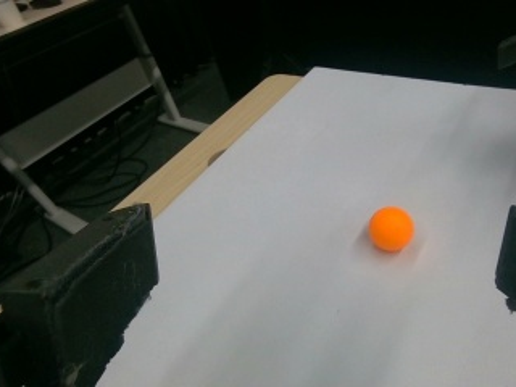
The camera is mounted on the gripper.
1. Is the orange ping-pong ball more than 0.8 inches in width? (yes/no)
Yes
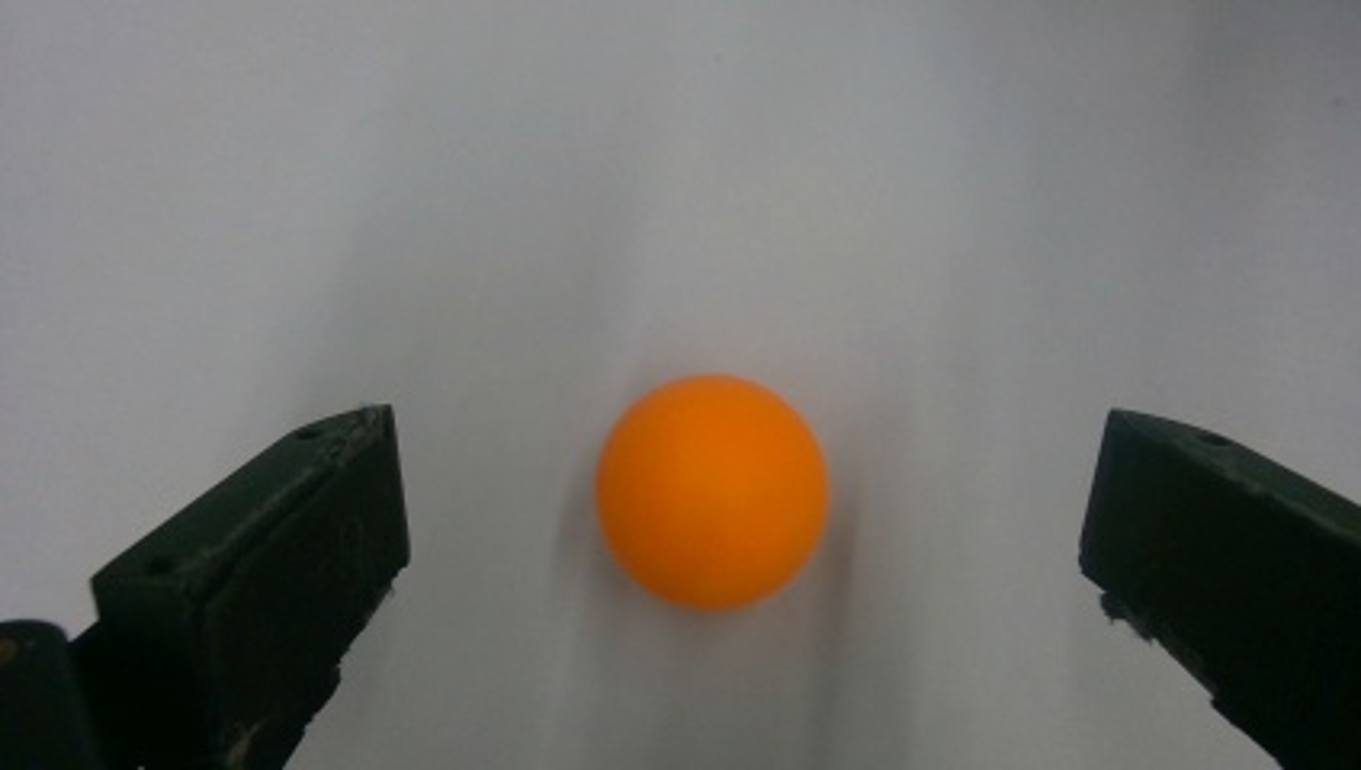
2. Is the orange ball more than 0.9 inches in width? (yes/no)
Yes
